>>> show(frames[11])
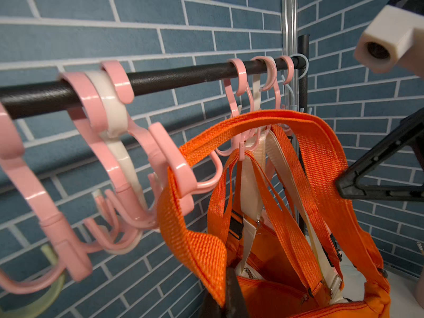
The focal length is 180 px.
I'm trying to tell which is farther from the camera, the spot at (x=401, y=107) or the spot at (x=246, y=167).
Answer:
The spot at (x=401, y=107)
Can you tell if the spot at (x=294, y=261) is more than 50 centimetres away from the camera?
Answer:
No
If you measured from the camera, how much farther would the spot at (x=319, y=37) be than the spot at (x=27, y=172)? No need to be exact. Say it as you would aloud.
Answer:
Forty-one centimetres
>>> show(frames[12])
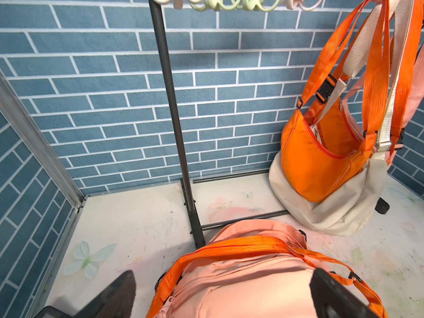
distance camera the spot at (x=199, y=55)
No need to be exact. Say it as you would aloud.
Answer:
Forty-six centimetres
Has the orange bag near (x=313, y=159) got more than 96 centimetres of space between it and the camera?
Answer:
No
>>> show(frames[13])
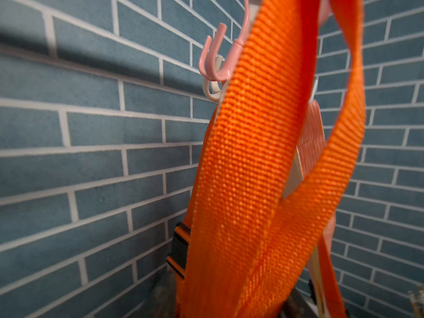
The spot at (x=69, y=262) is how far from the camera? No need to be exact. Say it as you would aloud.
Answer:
Twenty-two centimetres
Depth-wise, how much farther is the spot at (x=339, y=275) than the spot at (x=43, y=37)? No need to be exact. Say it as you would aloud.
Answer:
Twenty-nine centimetres
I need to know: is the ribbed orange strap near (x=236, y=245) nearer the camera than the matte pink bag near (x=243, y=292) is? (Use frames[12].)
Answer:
No
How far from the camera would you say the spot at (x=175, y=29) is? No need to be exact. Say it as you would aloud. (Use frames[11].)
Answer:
Thirty-five centimetres
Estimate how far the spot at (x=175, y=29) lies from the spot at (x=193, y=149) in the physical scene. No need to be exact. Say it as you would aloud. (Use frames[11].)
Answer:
Thirty-three centimetres
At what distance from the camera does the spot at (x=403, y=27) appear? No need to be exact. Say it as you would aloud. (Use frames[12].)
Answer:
Thirty-five centimetres
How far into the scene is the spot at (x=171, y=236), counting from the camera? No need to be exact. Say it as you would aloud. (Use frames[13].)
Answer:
Thirty-four centimetres
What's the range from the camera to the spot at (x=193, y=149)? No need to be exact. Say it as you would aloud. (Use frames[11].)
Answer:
Eleven centimetres
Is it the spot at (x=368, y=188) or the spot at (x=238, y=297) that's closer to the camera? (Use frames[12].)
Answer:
The spot at (x=238, y=297)
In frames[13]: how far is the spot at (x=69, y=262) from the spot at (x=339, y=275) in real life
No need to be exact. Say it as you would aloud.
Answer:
Sixty-four centimetres
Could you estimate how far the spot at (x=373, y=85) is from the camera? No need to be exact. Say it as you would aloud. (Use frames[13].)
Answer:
Forty centimetres
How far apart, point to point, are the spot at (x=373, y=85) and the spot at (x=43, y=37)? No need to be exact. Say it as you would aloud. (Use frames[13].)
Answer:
Fifty-eight centimetres
